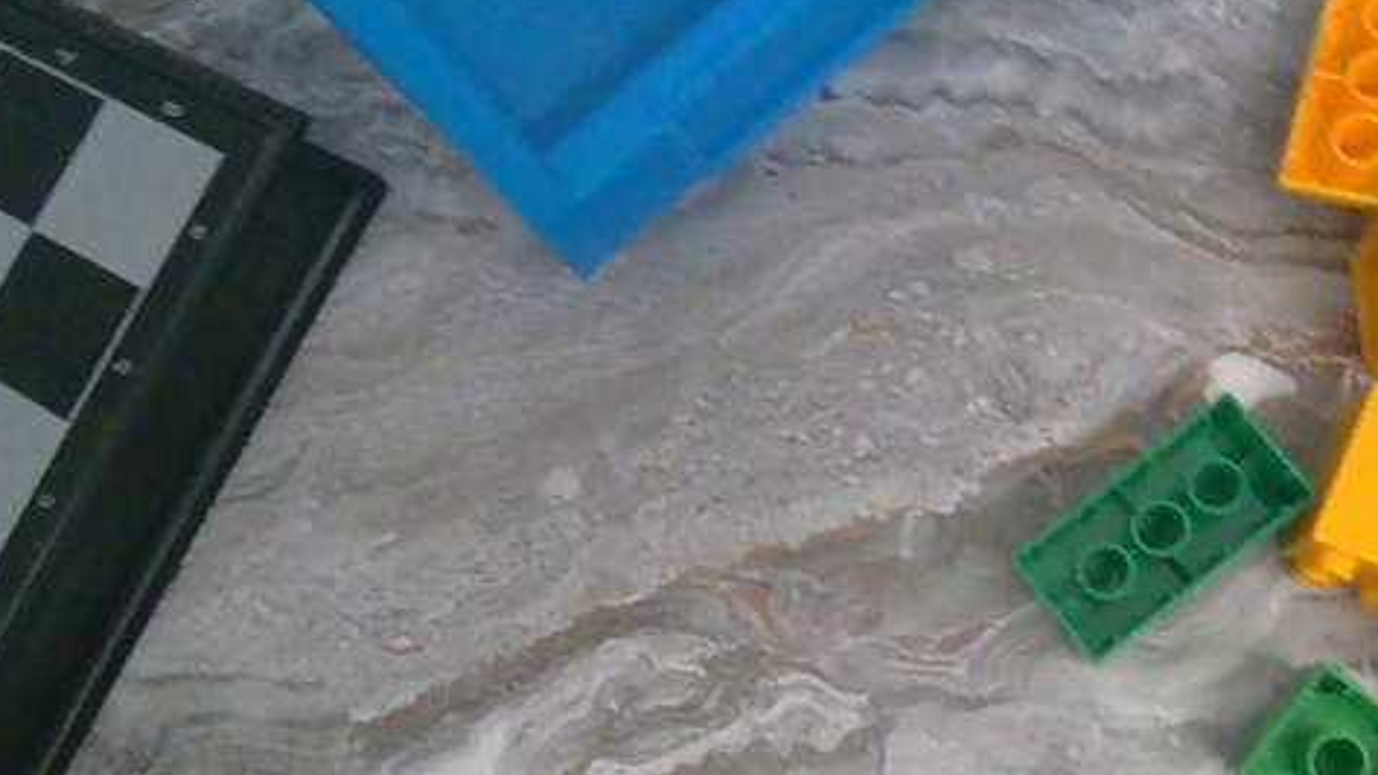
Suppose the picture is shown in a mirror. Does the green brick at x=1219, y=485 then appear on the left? Yes
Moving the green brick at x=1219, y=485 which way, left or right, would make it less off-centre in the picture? Left
